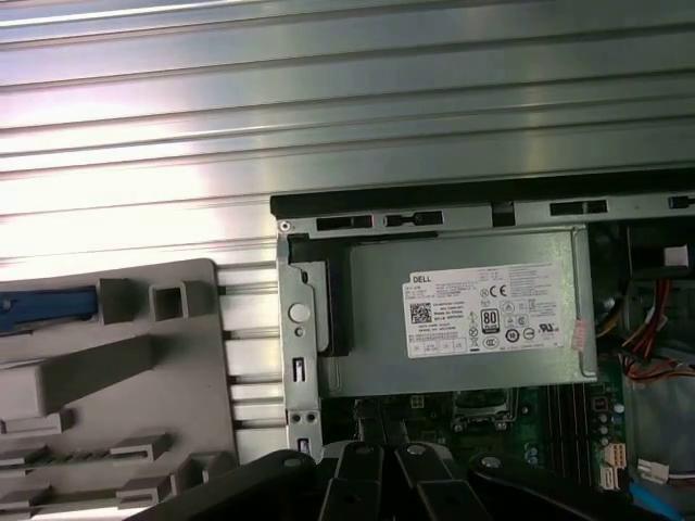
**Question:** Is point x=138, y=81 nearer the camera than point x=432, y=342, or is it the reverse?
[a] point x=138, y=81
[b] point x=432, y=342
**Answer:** b

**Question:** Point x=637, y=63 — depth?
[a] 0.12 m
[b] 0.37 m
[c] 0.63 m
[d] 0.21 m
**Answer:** b

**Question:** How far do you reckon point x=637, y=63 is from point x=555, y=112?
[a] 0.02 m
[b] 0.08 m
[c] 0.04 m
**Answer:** b

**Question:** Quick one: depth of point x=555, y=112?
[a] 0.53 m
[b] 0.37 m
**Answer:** b

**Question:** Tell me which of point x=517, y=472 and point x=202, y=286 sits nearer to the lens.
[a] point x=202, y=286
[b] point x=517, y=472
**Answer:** b

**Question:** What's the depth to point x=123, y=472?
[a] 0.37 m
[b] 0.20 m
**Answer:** a

